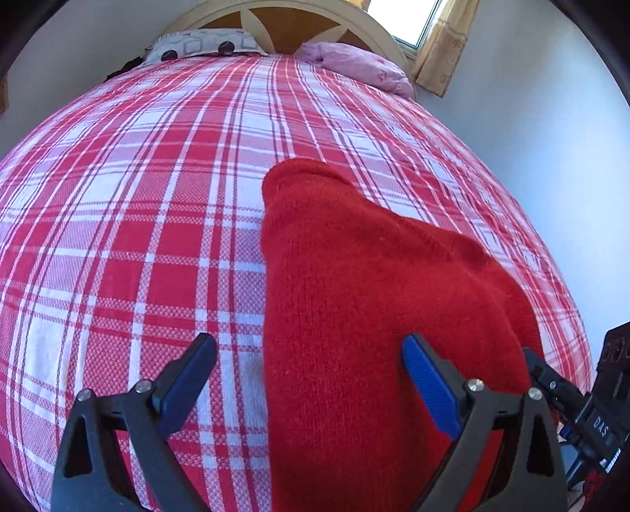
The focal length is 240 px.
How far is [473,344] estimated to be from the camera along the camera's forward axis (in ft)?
0.390

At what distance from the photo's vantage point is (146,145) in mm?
204

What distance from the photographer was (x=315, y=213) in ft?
0.486

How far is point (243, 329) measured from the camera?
13.4cm

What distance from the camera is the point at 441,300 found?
134 mm

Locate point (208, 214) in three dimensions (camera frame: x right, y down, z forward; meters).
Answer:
(-0.077, -0.043, 0.173)

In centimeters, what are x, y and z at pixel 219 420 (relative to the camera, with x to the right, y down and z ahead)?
(-4.5, 7.7, 10.1)

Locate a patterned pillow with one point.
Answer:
(196, 45)

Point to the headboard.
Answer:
(275, 23)

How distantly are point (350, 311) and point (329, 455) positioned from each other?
7.0cm

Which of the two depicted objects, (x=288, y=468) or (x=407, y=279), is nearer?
(x=288, y=468)

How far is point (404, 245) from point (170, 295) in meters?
0.154

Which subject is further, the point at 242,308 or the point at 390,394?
the point at 242,308

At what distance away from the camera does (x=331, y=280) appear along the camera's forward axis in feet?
0.409

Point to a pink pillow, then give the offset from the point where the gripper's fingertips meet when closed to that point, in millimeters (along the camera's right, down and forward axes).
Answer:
[362, 66], offset (270, -1027, 722)

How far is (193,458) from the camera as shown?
0.082m

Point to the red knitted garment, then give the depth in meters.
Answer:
[354,315], 0.116 meters

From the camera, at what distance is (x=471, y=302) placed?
0.136m

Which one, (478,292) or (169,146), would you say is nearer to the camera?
(478,292)

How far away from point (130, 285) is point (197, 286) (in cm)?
4.5

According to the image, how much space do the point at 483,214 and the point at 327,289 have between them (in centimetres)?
37.3

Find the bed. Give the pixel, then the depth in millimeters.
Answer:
(138, 196), 162 millimeters
